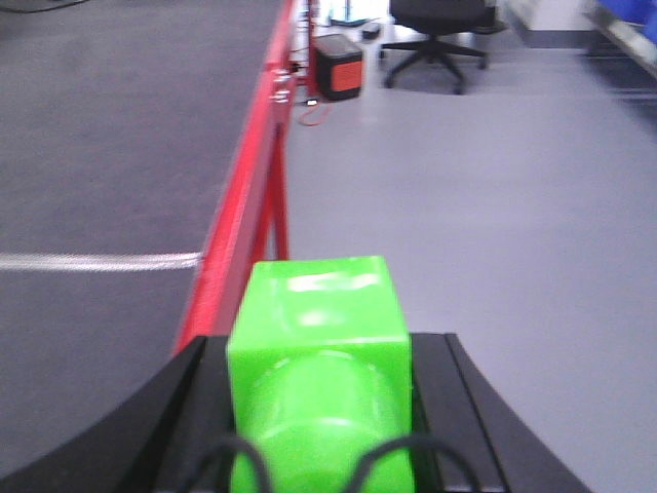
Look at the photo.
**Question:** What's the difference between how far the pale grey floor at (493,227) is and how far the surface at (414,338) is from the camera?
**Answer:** The difference in camera distance, the pale grey floor at (493,227) minus the surface at (414,338), is 172.3 centimeters.

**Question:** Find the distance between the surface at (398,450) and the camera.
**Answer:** Measured from the camera, the surface at (398,450) is 8.6 centimeters away.

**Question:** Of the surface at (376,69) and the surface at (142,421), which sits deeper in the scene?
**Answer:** Between the surface at (376,69) and the surface at (142,421), the greater distance from the camera belongs to the surface at (376,69).

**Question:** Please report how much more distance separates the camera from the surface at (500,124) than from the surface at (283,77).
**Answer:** Relative to the camera, the surface at (500,124) is deeper than the surface at (283,77) by 135.2 centimeters.

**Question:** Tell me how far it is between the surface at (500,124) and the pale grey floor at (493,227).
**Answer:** The 3D distance between the surface at (500,124) and the pale grey floor at (493,227) comes to 73.5 centimeters.

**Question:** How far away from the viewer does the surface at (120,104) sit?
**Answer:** From where the picture was taken, the surface at (120,104) is about 95.4 centimeters away.

